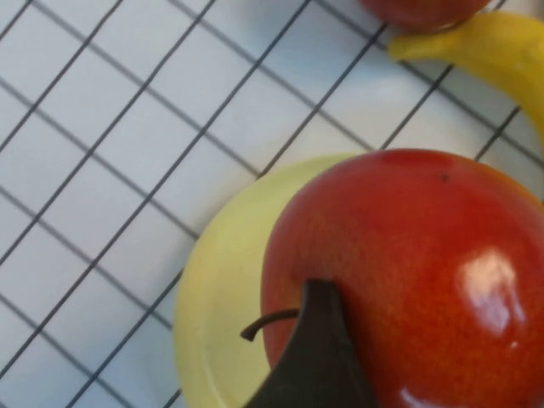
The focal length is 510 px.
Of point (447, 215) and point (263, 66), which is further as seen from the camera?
point (263, 66)

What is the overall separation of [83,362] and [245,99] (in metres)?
0.172

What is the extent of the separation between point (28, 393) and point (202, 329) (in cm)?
11.0

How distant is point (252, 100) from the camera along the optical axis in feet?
0.924

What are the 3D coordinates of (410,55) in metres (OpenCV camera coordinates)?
(0.070, -0.077, 0.256)

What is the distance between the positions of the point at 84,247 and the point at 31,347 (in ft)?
0.210

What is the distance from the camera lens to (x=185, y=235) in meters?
0.283

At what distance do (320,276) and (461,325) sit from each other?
0.031 metres

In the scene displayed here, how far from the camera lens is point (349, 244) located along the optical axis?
4.02 inches

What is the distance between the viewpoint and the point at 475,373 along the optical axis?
8.8 cm

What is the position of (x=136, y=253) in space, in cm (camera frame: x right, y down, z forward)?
(-7.4, 2.4, 28.7)

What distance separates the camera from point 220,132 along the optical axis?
283mm

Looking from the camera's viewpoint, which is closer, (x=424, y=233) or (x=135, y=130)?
(x=424, y=233)

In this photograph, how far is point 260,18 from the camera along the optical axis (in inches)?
11.14

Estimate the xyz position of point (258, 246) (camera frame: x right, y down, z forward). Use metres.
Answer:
(-0.005, 0.019, 0.273)

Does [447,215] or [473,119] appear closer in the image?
[447,215]

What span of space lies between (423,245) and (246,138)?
0.198 metres

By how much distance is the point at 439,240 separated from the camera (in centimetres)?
9.3

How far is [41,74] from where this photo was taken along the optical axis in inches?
11.58

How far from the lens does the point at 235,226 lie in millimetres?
270

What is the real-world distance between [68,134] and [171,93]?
6.3 cm
